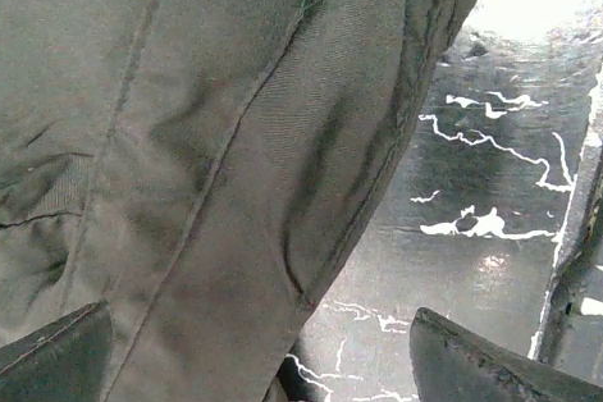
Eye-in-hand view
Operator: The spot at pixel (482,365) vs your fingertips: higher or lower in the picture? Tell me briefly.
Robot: In the picture, the spot at pixel (482,365) appears lower than the fingertips.
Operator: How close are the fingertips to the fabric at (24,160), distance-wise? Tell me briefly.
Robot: roughly 8.4 cm
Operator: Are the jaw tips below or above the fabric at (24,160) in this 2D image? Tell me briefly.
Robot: In the 2D image, the jaw tips are below the fabric at (24,160).
